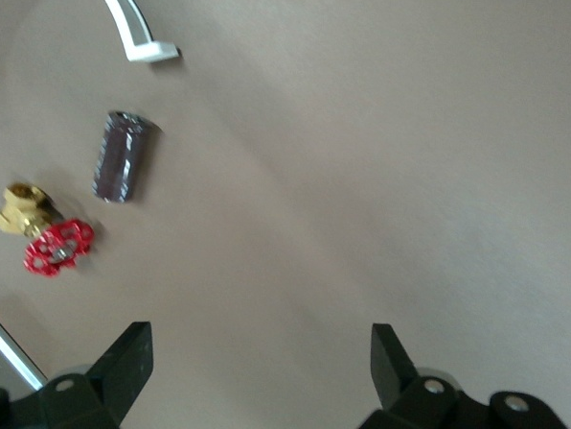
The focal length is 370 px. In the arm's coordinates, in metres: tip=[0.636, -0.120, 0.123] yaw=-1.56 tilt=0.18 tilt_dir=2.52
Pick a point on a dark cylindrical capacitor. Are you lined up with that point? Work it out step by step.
Dark cylindrical capacitor: pixel (122, 155)
Where the gripper would land: (288, 244)
Offset right in the picture ≈ -0.115 m
Offset up in the picture ≈ 0.071 m
Picture right, in the arm's axes = (cos(yaw), sin(yaw)) = (cos(-1.56), sin(-1.56)) = (0.011, -1.000)
Picture up, in the arm's axes = (-sin(yaw), cos(yaw)) = (1.000, 0.011)
Move = offset right × picture right + offset up × picture up = -0.115 × (0.011, -1.000) + 0.071 × (1.000, 0.011) = (0.070, 0.116) m
Goal = tip + move = (0.636, -0.120) + (0.070, 0.116) = (0.706, -0.004) m
Length of the move = √(0.070² + 0.116²) = 0.135 m
Lined up (within 0.02 m)? 0.135 ≥ 0.02, so no
